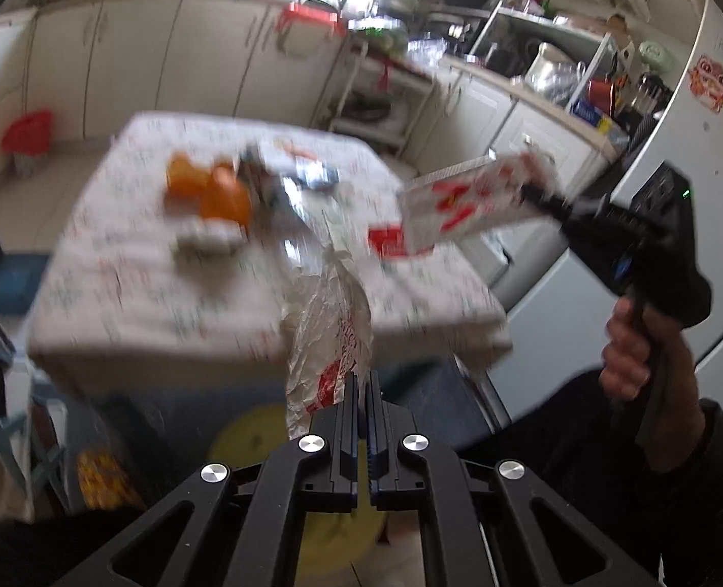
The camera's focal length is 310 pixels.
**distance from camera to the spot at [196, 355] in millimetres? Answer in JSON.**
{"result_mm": 193}

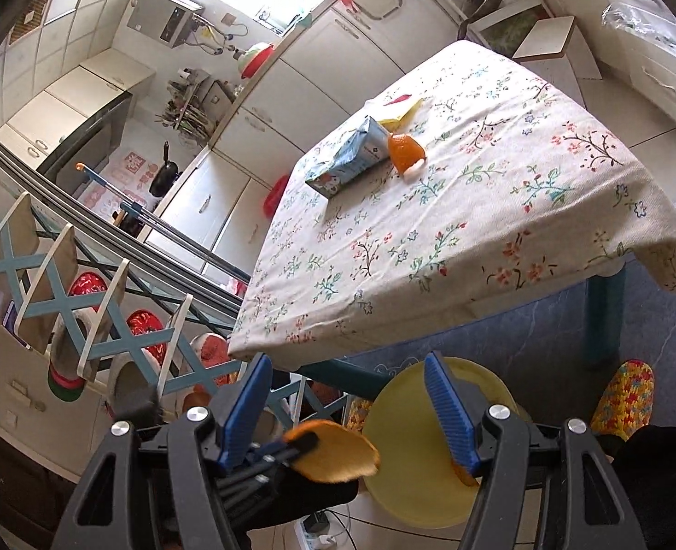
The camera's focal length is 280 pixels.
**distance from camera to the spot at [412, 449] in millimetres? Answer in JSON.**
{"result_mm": 390}

